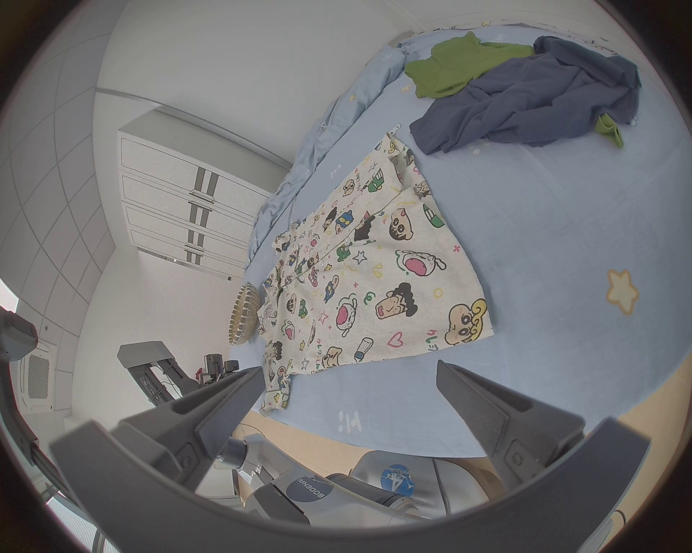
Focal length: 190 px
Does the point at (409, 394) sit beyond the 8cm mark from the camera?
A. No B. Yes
B.

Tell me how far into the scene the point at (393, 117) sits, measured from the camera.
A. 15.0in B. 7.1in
A.

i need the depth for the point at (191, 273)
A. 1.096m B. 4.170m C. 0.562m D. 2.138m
D.

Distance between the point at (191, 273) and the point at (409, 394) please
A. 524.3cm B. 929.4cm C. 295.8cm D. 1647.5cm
C.

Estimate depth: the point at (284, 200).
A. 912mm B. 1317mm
A.

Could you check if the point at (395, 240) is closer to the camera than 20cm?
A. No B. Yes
A.

